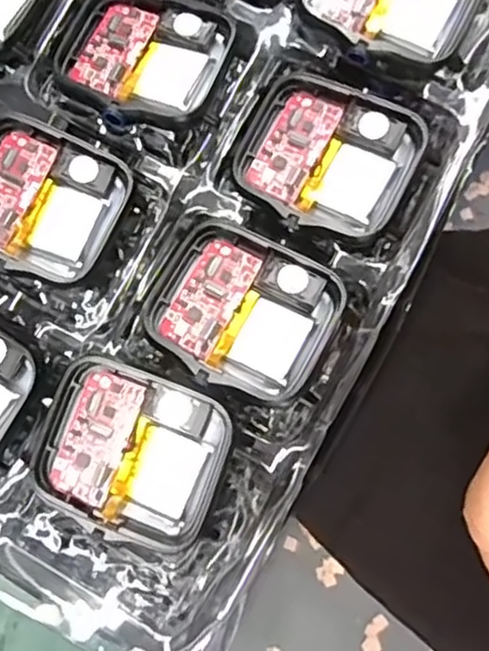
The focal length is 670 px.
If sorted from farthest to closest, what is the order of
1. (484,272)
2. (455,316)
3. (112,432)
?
1. (484,272)
2. (455,316)
3. (112,432)

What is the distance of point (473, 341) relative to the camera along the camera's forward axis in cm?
31.0

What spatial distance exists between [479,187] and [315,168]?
85.7 cm

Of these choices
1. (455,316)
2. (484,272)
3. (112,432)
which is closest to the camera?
(112,432)

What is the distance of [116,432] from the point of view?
0.16 m

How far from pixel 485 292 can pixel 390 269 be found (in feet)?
0.60

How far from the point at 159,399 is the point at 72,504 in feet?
0.10

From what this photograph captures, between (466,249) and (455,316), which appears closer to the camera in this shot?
(455,316)

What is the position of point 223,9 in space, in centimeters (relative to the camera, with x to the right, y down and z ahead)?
(-0.6, -8.5, 17.5)

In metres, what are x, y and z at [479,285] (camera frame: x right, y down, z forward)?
(0.116, -0.021, 0.347)

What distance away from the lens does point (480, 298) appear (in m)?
0.34

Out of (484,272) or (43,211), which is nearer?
(43,211)

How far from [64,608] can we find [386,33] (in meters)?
0.16

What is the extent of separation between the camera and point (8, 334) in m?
0.16

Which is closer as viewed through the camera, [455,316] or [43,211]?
[43,211]

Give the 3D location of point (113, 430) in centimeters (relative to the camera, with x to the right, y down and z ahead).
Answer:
(-3.1, 2.5, 15.8)

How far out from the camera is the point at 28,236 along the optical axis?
0.539ft

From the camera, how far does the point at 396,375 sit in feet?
0.93

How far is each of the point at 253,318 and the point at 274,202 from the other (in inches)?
1.16

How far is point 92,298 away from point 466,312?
0.20 m

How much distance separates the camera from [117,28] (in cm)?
17.4

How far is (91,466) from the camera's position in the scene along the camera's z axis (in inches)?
6.19

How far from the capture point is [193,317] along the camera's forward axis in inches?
6.45
